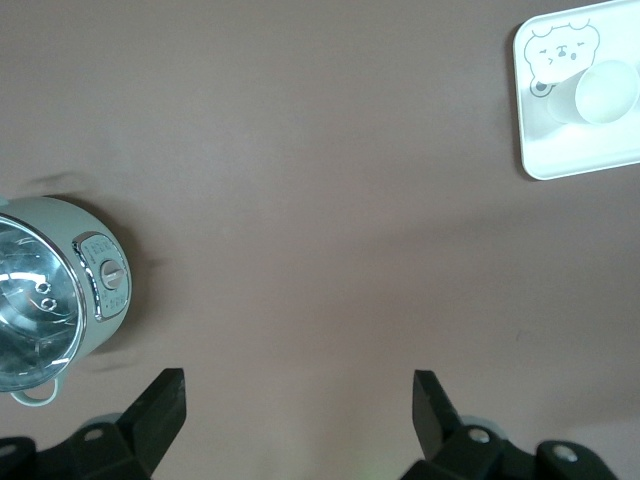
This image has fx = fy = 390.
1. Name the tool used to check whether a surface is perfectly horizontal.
A spirit level
2. Which is nearer to the camera, would you say: the cup at 605,92 or the spot at 452,456? Answer in a sentence.
In the depth comparison of the cup at 605,92 and the spot at 452,456, the closer one is the spot at 452,456.
3. What's the as-the-crow-flies distance from the cup at 605,92 to the spot at 452,456? Answer in a sentence.
Measured in 3D, the distance from the cup at 605,92 to the spot at 452,456 is 21.2 inches.
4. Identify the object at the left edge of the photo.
It is a pale green electric cooking pot with a clear lid and a control dial on its side.
5. Which is further into the scene, the spot at 66,100 or the spot at 568,449? Answer in a sentence.
In terms of distance to the camera, between the spot at 66,100 and the spot at 568,449 the larger belongs to the spot at 66,100.
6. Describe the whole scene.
A robot's black gripper fingers reach in from the bottom over a plain, pale greyish-brown surface. There is an appliance with a see-through top on the left, and a white tray with a cartoon animal drawing and a white cup in the upper right. The middle of the surface is empty.
7. Estimate depth: the spot at 258,163. Answer in a sentence.
The camera depth at the spot at 258,163 is 22.5 inches.
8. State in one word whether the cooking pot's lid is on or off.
On
